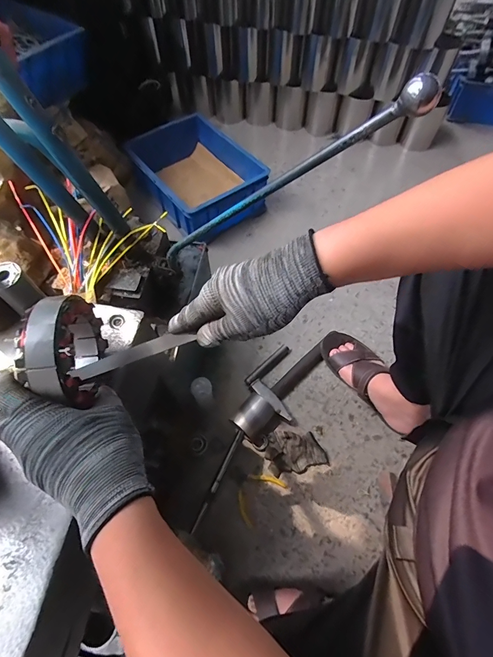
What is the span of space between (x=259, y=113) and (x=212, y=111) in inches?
7.58

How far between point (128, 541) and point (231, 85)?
147.4 cm

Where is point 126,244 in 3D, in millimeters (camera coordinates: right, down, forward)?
(-197, -137, 574)

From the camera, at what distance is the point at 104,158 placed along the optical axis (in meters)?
1.146

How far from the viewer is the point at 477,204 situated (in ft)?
0.981

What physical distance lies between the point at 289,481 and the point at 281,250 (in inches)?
23.46

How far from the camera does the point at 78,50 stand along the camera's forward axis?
97.4cm

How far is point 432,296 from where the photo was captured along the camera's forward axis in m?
0.469

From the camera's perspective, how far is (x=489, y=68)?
1.235m

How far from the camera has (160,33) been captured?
1206 millimetres

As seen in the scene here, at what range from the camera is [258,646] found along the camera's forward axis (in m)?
0.238

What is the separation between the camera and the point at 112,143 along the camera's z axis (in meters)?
1.176

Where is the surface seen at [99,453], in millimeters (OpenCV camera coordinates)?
(-120, 102, 285)

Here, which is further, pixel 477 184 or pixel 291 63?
pixel 291 63

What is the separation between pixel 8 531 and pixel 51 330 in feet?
0.665

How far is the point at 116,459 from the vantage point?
0.940ft

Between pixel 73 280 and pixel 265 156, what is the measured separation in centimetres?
105.6

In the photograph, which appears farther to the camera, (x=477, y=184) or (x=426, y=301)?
(x=426, y=301)

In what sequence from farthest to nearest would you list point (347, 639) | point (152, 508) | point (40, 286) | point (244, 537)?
point (244, 537) → point (40, 286) → point (347, 639) → point (152, 508)

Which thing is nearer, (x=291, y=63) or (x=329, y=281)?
(x=329, y=281)

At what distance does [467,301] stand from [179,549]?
44.2cm

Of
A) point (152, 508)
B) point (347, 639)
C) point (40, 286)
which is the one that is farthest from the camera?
point (40, 286)

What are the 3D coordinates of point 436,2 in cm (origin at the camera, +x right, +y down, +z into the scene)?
(52.3, -89.6, 96.1)
